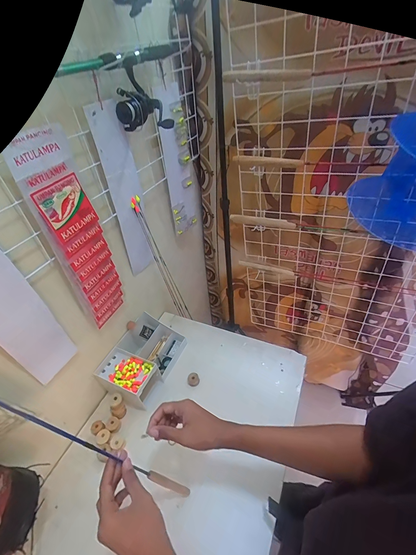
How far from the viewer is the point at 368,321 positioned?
0.906m

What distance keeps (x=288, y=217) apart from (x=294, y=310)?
41.2 centimetres

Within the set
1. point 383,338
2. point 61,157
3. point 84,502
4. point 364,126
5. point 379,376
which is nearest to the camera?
point 61,157

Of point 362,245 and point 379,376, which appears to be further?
point 379,376

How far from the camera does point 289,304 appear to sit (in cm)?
101.9

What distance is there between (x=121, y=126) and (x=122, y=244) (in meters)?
0.270

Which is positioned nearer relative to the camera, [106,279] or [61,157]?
[61,157]

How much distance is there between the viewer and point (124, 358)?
28.75 inches

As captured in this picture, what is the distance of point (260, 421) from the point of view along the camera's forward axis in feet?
2.308

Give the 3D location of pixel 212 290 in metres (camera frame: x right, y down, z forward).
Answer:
(0.022, 0.063, 1.293)

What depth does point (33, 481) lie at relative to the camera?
495 millimetres

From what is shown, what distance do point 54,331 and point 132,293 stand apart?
262 mm

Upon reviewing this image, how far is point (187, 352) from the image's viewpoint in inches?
32.12

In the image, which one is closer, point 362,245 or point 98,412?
point 98,412

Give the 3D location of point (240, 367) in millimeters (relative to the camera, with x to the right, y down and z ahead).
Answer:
(98, 268, 786)

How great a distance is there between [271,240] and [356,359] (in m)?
0.717

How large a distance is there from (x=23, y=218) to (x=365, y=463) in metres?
0.634

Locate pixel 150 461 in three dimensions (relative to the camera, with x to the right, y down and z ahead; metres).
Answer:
(-0.129, 0.414, 0.592)

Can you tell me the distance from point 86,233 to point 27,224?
10.0 cm

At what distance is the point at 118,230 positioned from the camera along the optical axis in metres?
0.660

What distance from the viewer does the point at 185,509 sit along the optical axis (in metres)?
0.536

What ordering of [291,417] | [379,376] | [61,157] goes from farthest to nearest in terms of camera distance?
[379,376], [291,417], [61,157]

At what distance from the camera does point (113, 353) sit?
2.451ft
